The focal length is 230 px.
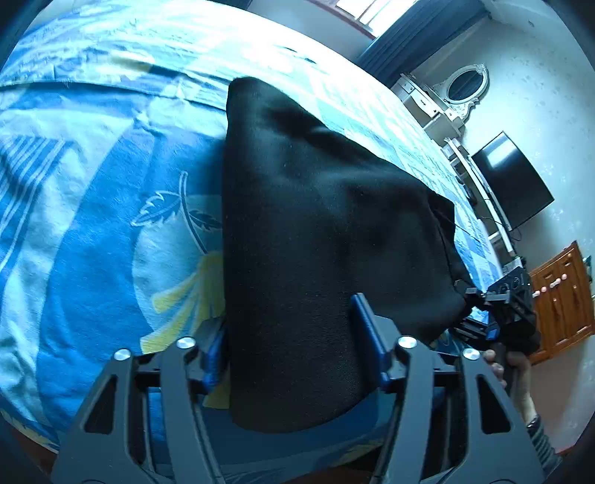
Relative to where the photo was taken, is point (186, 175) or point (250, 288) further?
point (186, 175)

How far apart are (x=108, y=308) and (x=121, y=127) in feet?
0.512

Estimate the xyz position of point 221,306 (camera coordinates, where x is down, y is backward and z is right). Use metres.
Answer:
(0.038, -0.127, -0.045)

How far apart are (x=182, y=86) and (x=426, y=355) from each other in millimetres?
324

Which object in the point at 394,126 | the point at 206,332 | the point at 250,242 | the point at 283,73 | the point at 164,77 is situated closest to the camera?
the point at 206,332

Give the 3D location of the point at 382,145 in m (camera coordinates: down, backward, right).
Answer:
(-0.200, -0.429, 0.179)

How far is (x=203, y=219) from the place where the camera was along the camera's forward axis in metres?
0.147

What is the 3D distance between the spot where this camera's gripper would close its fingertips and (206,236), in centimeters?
7.2

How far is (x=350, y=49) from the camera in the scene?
2.069 m

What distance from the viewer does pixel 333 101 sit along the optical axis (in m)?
0.427

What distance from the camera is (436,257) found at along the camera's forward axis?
0.800 ft

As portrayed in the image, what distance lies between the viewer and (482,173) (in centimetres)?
149.1

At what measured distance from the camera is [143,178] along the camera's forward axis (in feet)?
0.440

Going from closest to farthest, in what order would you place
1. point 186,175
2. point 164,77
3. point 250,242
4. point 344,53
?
point 250,242, point 186,175, point 164,77, point 344,53

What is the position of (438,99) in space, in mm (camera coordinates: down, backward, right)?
(-1718, -1984, 1709)

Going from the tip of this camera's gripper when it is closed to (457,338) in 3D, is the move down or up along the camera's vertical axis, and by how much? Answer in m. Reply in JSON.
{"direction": "down", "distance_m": 0.103}

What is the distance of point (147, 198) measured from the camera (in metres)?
0.130

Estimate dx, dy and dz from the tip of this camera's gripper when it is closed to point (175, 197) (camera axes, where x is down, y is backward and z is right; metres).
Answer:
(-0.065, -0.012, -0.085)

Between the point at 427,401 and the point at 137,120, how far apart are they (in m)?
0.266

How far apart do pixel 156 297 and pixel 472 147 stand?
108.16 inches

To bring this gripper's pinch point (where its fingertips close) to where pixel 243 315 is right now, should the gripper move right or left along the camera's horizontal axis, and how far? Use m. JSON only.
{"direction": "left", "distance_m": 0.024}

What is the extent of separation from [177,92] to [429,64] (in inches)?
139.12

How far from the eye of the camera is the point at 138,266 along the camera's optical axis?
0.109m

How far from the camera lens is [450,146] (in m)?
1.770

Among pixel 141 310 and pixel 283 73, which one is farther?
pixel 283 73

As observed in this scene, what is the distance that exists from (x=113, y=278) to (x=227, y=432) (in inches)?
4.12

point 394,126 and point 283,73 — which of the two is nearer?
point 283,73
